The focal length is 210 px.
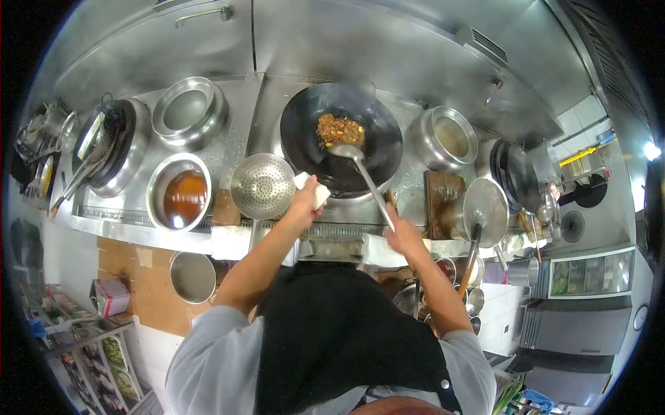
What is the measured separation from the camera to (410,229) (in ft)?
1.707

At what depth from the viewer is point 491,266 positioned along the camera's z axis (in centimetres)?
175.7

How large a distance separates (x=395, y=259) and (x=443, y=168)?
564 millimetres

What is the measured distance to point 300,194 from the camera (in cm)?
53.2

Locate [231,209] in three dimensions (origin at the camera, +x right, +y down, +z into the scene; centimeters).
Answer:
(-37.7, 0.2, 70.9)

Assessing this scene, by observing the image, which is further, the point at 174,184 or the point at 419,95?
the point at 419,95

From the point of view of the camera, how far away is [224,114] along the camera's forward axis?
2.637ft

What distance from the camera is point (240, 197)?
732 millimetres

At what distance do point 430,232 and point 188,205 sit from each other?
115.5cm

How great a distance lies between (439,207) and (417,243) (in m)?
0.550

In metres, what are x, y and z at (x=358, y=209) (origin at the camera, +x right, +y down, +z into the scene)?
(0.105, 0.003, 1.001)

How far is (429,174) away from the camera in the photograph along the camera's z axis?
0.981 metres

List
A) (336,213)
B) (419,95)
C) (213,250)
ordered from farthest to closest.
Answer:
(419,95) → (336,213) → (213,250)

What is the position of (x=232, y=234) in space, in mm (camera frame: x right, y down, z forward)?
(-365, 89, 691)

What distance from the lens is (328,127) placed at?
2.544ft

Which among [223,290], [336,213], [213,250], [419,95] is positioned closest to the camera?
[223,290]

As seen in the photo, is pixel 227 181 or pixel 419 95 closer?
pixel 227 181

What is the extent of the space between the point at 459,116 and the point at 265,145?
102.6 cm

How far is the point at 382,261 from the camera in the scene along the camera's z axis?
2.577 feet

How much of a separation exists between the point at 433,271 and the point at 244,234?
598 millimetres

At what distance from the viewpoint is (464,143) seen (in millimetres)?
1009

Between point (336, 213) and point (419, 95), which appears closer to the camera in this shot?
point (336, 213)

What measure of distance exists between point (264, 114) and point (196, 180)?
441mm
